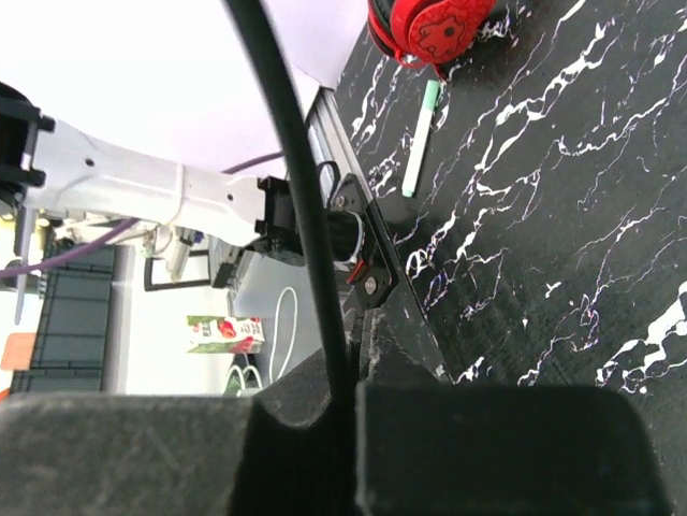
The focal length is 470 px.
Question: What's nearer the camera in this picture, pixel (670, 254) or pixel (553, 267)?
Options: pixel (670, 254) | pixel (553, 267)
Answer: pixel (670, 254)

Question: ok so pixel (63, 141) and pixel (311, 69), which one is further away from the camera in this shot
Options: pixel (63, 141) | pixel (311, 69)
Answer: pixel (311, 69)

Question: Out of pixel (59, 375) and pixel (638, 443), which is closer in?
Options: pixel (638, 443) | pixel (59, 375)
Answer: pixel (638, 443)

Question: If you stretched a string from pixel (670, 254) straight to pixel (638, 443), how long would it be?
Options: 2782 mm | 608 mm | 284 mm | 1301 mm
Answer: 284 mm

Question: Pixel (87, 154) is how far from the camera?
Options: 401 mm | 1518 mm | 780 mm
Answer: 401 mm

